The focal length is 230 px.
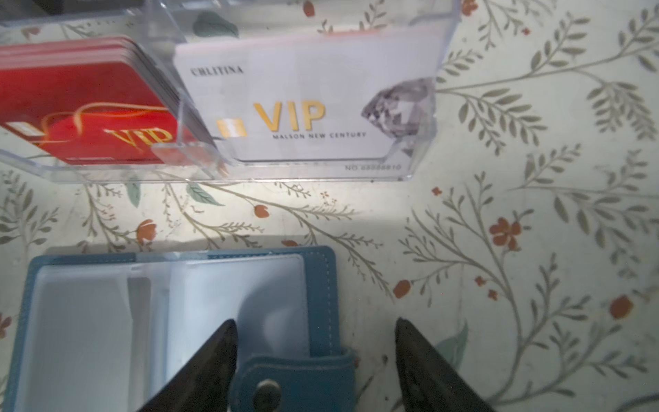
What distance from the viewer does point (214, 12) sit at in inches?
5.33

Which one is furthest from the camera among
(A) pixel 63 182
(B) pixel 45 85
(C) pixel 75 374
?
(A) pixel 63 182

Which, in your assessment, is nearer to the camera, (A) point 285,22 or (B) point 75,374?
(B) point 75,374

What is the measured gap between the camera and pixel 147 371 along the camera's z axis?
96 millimetres

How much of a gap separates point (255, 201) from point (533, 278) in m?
0.128

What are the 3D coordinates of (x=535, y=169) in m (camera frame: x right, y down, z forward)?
(0.094, -0.016, 0.111)

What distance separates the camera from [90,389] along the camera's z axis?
9.6 cm

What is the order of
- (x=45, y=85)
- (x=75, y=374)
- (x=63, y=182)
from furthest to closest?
(x=63, y=182), (x=75, y=374), (x=45, y=85)

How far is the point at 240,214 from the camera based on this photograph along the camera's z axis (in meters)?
0.116

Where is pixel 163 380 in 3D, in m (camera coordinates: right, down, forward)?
(-0.070, 0.069, 0.096)

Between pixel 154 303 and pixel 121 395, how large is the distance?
3.6 centimetres

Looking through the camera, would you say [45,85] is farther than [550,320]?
No

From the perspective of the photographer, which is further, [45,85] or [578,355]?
[578,355]

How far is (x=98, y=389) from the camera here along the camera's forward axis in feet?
0.315

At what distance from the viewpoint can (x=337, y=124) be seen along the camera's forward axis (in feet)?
0.298

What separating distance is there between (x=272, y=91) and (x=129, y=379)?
0.413 feet

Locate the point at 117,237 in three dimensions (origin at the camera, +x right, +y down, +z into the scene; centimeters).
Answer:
(-11.3, 1.6, 11.8)

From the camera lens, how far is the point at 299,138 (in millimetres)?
97

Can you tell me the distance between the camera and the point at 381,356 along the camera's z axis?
4.02 inches

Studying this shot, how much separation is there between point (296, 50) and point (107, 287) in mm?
127

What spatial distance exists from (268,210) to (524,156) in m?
0.124

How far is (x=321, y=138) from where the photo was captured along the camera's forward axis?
0.096m

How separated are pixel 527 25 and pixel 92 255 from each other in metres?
0.249
